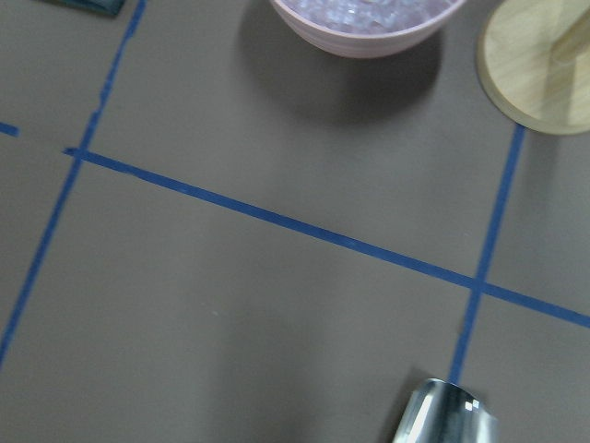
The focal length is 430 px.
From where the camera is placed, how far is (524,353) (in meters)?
0.376

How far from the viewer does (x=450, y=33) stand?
42.5 cm

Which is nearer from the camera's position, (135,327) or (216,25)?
(135,327)

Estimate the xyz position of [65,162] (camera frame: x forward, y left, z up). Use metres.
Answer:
(0.426, 0.230, 0.057)

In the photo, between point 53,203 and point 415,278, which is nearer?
point 415,278

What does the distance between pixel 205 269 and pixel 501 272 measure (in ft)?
0.897

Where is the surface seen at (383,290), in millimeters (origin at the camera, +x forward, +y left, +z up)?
(390, -80, -64)

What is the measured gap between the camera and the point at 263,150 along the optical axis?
1.368 feet

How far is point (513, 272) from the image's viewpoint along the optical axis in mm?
387

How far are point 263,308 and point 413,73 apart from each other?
0.271 metres

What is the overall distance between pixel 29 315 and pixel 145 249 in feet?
0.413

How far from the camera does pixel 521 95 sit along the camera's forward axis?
15.73 inches

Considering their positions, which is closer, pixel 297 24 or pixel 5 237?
pixel 297 24

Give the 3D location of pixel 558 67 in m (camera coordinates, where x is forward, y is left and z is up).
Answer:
(0.400, -0.247, 0.144)

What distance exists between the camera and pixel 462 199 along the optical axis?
0.399 metres

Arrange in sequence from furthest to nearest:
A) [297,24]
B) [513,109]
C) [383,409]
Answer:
1. [513,109]
2. [383,409]
3. [297,24]

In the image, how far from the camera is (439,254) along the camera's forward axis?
39.2cm

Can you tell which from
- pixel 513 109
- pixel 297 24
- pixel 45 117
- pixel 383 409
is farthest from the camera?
pixel 45 117

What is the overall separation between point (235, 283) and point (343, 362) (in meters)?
0.121

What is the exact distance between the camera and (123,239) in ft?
1.348

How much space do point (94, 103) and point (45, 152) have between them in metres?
0.069

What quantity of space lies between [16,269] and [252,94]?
28.6 cm

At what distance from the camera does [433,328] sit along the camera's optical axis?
38.3cm
